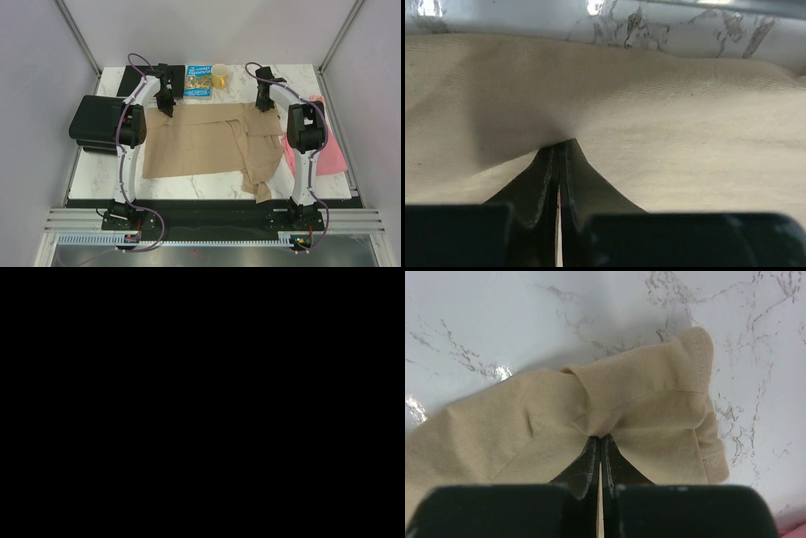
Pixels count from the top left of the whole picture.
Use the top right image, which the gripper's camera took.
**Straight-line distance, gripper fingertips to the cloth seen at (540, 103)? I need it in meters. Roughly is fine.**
Approximately 0.03 meters.

